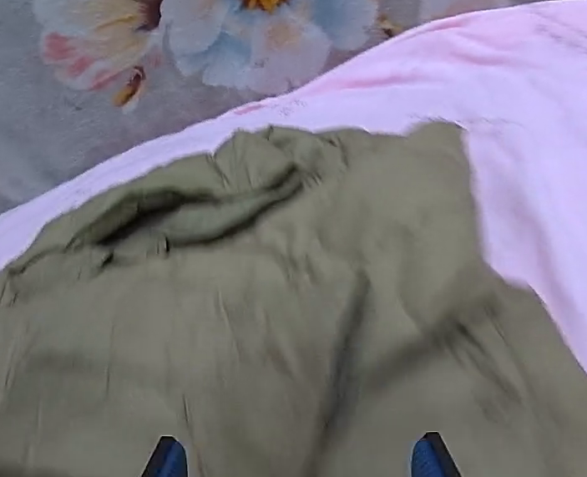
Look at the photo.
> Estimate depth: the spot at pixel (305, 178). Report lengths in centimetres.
35.7 cm
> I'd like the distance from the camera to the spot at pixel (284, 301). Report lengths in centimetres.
24.6 cm
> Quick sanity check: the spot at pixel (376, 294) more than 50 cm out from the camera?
no
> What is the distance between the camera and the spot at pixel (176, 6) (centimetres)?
51.0 cm
